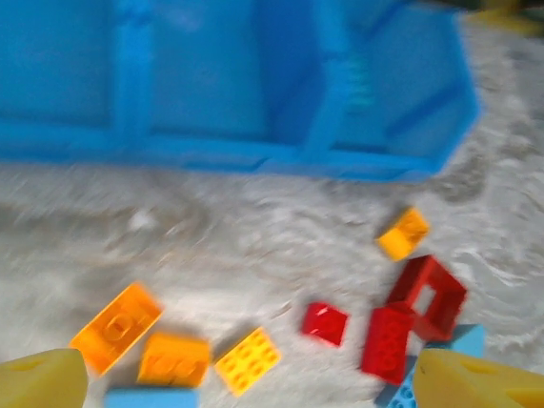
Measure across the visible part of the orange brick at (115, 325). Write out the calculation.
Actual size ~ 3.0 cm
Opposite edges: (102, 312), (133, 344)
Apparent size = sqrt((133 - 102)**2 + (344 - 312)**2) = 45 px
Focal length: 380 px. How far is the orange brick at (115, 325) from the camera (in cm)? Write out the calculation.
Distance from the camera = focal length * actual size / apparent size = 380 * 3.0 / 45 = 25.3 cm
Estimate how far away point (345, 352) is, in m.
0.351
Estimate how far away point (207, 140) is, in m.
0.297
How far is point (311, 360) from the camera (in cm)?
33.8
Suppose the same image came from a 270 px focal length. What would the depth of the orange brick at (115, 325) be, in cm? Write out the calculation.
Distance from the camera = focal length * actual size / apparent size = 270 * 3.0 / 45 = 18.0 cm
